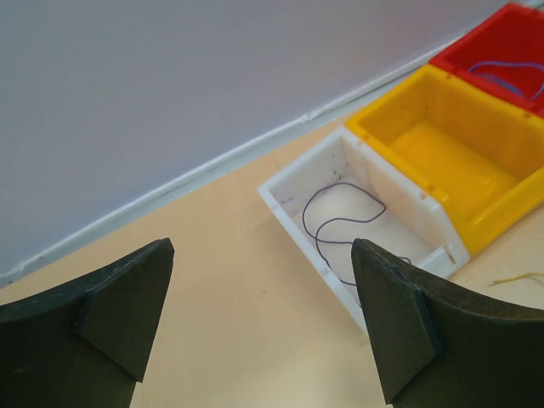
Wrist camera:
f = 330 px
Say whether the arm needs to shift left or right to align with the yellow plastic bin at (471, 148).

right

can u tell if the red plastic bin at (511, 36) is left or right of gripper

right

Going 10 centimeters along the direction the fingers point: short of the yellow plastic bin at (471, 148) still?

Yes.

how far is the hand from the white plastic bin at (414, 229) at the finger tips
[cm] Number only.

25.3

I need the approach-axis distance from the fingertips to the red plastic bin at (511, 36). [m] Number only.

0.309

